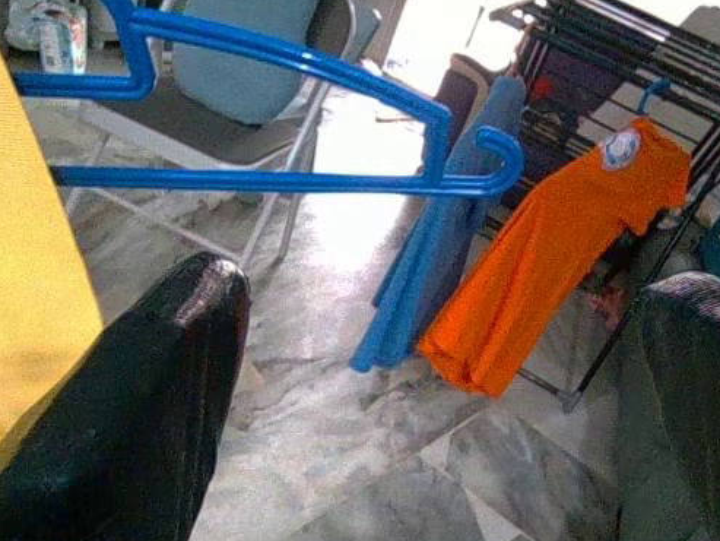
<question>What's the distance from my viewpoint to the point at column 183, row 293, in millimetres?</question>
<answer>Somewhere near 82 millimeters.</answer>
<question>Quick one: depth of the point at column 270, row 464, in millimetres?</question>
<answer>The point at column 270, row 464 sits about 1036 millimeters away.</answer>
<question>How far is the point at column 183, row 293 located from the point at column 441, row 527, in millimetres?</question>
<answer>They're about 1060 millimeters apart.</answer>
<question>Length of the straight line joining the point at column 365, row 490 and the point at column 317, row 106, in millimetres?</question>
<answer>I get 748 millimeters.</answer>
